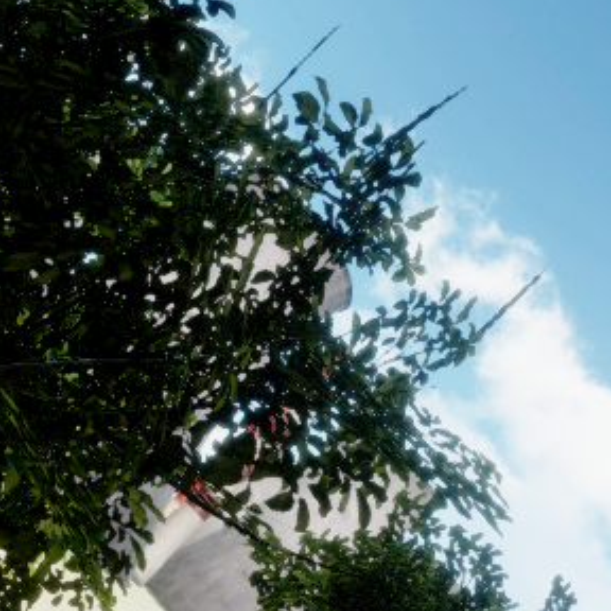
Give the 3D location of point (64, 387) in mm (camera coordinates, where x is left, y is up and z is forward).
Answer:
(1868, -629, 5774)

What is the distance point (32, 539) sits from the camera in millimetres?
5729

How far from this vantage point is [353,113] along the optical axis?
600cm

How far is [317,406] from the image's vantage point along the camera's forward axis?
4494 millimetres

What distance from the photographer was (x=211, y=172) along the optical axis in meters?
7.38

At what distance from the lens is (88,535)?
3.92 meters

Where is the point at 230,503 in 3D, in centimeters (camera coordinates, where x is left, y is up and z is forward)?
(36, -102, 368)

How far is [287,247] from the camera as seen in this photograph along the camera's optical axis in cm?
704

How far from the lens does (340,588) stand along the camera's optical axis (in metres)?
12.6

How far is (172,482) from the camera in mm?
6016

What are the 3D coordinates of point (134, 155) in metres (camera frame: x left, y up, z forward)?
(1.13, 1.04, 4.80)

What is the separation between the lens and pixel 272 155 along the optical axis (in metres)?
8.27
